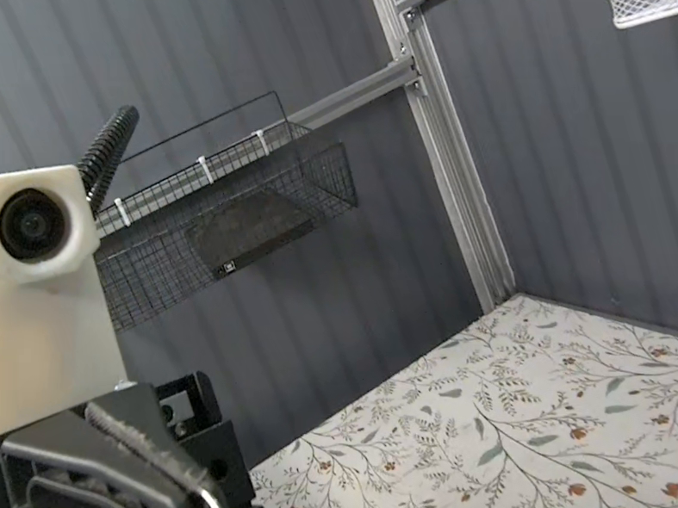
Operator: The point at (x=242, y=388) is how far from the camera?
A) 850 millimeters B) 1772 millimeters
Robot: A
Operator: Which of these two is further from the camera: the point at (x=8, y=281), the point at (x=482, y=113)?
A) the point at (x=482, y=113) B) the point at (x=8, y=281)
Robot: A
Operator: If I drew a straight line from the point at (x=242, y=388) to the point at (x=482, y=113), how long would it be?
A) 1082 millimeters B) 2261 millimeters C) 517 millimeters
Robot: C
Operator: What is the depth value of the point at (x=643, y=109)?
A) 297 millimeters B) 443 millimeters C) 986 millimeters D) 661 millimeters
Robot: D
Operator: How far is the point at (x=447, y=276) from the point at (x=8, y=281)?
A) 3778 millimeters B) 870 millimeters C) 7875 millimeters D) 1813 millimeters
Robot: B
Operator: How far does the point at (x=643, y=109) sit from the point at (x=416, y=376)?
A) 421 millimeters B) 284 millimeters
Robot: A
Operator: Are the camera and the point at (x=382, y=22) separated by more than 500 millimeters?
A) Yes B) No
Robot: A
